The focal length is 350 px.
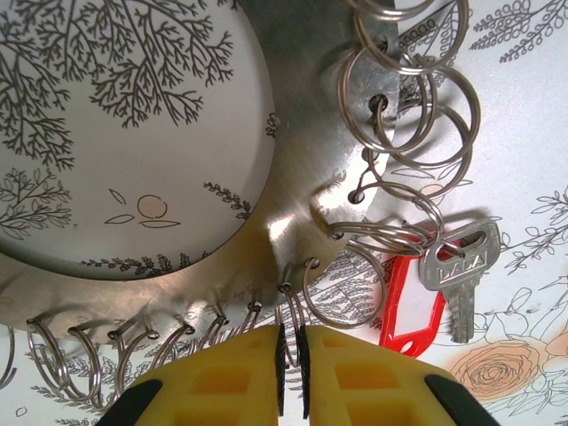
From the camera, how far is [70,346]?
0.112 metres

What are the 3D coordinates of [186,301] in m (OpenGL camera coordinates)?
(-0.031, -0.027, -0.105)

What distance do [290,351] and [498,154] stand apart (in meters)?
0.089

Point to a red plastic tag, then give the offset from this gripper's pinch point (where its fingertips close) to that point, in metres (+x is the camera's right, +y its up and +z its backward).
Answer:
[413,302], offset (0.039, 0.006, -0.018)

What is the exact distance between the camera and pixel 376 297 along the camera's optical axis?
0.110m

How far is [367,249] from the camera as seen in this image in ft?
0.329

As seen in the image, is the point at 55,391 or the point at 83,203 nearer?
the point at 83,203

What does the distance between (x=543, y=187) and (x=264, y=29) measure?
3.32 inches

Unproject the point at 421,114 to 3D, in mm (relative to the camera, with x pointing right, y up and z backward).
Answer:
(32, 23, -81)

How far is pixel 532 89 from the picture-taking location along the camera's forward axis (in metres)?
0.080

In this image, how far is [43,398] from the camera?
124mm

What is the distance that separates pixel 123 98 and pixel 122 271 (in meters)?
0.049

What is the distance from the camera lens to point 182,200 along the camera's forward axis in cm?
8.9

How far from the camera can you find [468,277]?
108 millimetres

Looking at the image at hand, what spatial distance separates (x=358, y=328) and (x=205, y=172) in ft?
0.241

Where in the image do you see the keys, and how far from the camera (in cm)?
(457, 266), 10.6 cm

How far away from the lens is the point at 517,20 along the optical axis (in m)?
0.073

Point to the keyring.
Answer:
(293,177)

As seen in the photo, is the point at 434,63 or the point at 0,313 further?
the point at 0,313

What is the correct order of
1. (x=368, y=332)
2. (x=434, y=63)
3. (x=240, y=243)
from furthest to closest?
(x=368, y=332), (x=240, y=243), (x=434, y=63)
